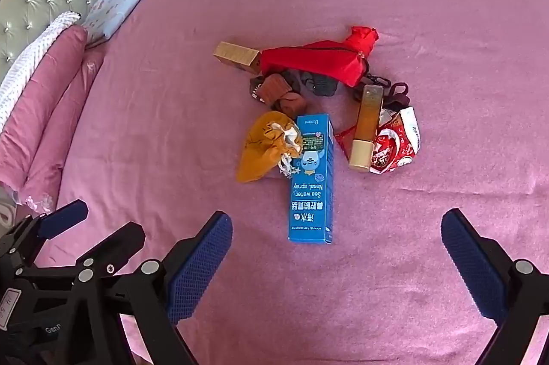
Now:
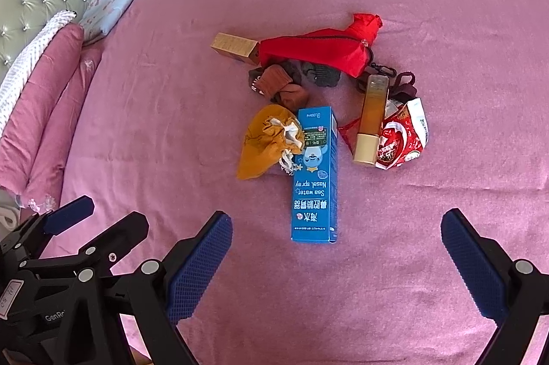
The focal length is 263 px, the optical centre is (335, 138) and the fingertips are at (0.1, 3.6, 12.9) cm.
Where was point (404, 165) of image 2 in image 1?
[396, 170]
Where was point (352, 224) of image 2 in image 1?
[346, 225]
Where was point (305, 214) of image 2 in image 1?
[302, 214]
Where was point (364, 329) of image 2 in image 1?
[357, 328]
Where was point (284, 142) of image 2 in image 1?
[284, 145]
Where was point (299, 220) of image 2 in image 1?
[297, 220]
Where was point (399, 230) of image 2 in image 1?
[392, 232]
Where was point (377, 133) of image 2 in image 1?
[372, 140]
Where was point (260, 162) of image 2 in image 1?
[259, 165]
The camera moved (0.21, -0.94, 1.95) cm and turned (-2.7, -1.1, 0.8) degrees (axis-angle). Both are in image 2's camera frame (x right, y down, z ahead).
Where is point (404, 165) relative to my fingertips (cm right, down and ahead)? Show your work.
Match in image 1: (396, 170)
Lens distortion: small
With the camera's turn undone = (396, 170) rotated by (2.7, 1.1, -0.8) degrees = (401, 157)
Shift in y = 157 − 165 = -8 px, too small to triangulate
Depth by eye ≈ 34.1 cm
Right of the camera ≈ 9.1 cm
Down from the camera ≈ 3.6 cm
Offset = (right, down, depth) − fingertips = (9.1, 3.6, 34.1) − (0.1, 3.6, 12.9) = (9.0, 0.0, 21.2) cm
Between the fingers? no
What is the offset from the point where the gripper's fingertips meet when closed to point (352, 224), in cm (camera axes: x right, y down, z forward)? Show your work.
Match in image 1: (346, 225)
Lens distortion: too large to triangulate
Depth by eye ≈ 32.6 cm
Right of the camera ≈ 2.2 cm
Down from the camera ≈ 11.1 cm
Offset = (right, down, depth) − fingertips = (2.2, 11.1, 32.6) − (0.1, 3.6, 12.9) = (2.1, 7.5, 19.7) cm
Between the fingers? no
